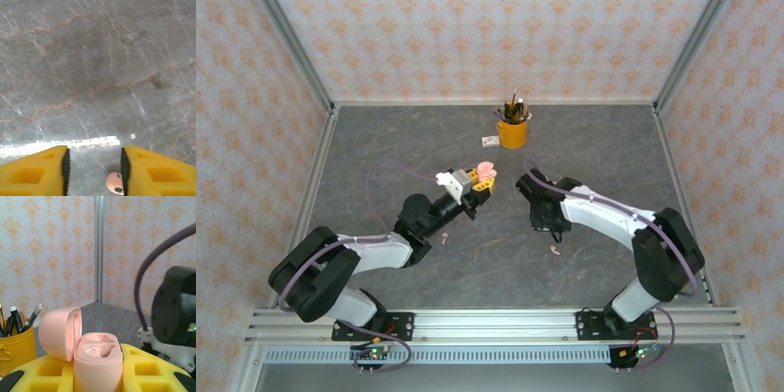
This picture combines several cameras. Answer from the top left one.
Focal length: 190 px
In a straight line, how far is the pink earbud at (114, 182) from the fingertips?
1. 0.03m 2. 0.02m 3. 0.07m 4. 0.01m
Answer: 3. 0.07m
